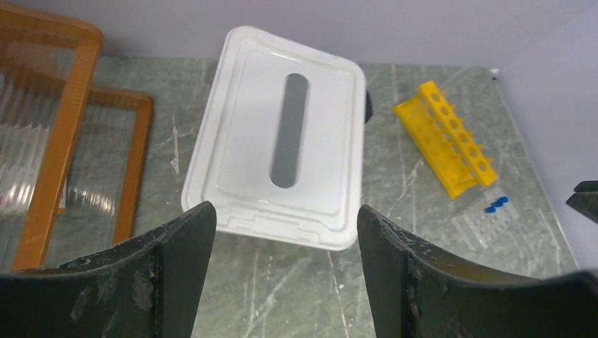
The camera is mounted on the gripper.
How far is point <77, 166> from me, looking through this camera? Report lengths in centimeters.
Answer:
Its depth is about 44.3 centimeters.
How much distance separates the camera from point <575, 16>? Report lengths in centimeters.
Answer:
I'd say 69.2 centimeters.
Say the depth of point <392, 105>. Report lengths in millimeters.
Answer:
The depth is 677 millimeters.
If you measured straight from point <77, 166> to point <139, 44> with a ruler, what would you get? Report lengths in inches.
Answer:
8.9 inches
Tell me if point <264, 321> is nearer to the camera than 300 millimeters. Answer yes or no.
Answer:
no
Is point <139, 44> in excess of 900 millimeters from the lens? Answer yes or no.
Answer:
no
